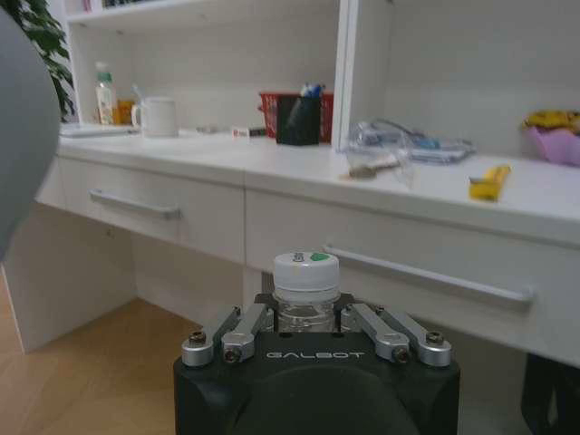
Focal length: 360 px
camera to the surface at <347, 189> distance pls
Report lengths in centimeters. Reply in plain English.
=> The distance between the camera and the surface at <347, 189> comes out to 42.4 centimeters.
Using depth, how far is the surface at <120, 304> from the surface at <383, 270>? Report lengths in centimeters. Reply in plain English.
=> Straight-line distance, the surface at <120, 304> to the surface at <383, 270>: 139.8 centimeters.
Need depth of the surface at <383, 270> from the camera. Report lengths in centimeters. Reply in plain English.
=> The depth of the surface at <383, 270> is 41.3 centimeters.
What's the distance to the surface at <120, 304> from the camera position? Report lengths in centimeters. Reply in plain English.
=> The surface at <120, 304> has a depth from the camera of 150.4 centimeters.
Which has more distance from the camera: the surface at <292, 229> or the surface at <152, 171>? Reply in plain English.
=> Between the surface at <152, 171> and the surface at <292, 229>, the more distant from the lens is the surface at <152, 171>.
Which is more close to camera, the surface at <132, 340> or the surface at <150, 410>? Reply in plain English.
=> The surface at <132, 340> and the surface at <150, 410> differ in depth, and the closer of them is the surface at <150, 410>.
